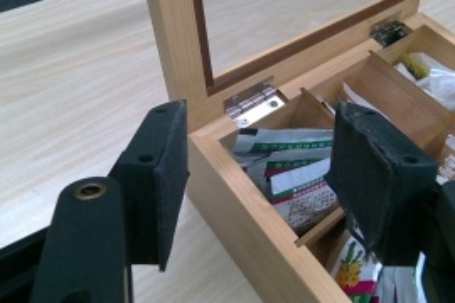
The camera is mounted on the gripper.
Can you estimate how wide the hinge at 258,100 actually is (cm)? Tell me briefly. The real width of the hinge at 258,100 is roughly 1.9 centimeters.
